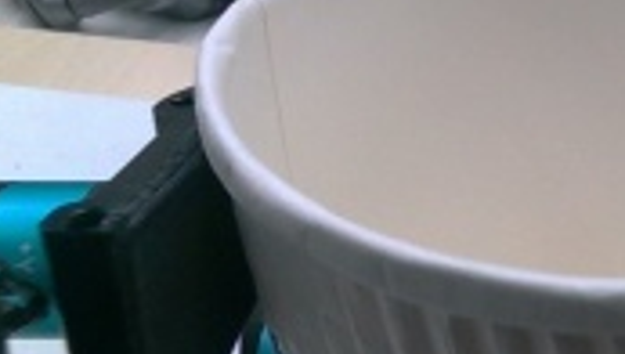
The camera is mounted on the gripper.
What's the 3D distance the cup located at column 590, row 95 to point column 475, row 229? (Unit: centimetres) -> ~2.7 cm
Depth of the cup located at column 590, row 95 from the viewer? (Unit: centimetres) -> ~11.0 cm
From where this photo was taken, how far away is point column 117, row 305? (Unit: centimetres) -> ~7.7 cm
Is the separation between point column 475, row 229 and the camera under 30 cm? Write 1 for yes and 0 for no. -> 1
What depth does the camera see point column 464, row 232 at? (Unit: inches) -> ~4.6 in
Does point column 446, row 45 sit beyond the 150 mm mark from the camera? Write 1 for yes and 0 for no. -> 0
